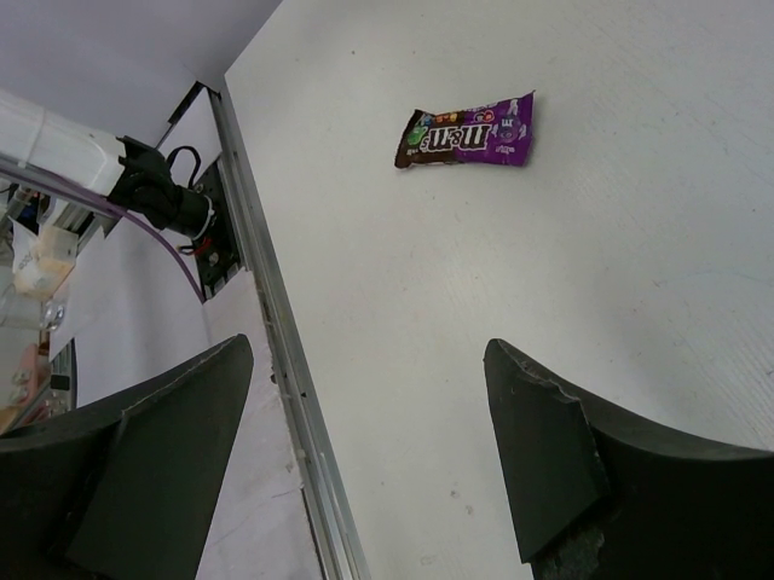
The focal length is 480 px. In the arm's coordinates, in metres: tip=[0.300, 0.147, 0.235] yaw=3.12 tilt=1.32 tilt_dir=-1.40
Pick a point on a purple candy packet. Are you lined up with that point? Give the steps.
Purple candy packet: pixel (492, 133)
Where the gripper would land, going straight down: (570, 421)
Error right in the image: about -0.028 m
Error up in the image: about 0.236 m
Image right, in the arm's axes = (cos(yaw), sin(yaw)) = (cos(3.12), sin(3.12)) = (-1.000, 0.022)
Image up, in the arm's axes = (-sin(yaw), cos(yaw)) = (-0.022, -1.000)
Move = error right * image right + error up * image up = -0.028 * (-1.000, 0.022) + 0.236 * (-0.022, -1.000) = (0.023, -0.237) m
Target = tip + move = (0.300, 0.147) + (0.023, -0.237) = (0.323, -0.090) m
Distance to move = sqrt(0.023^2 + (-0.237)^2) = 0.238 m
Lined up (within 0.02 m)? 0.238 >= 0.02, so no
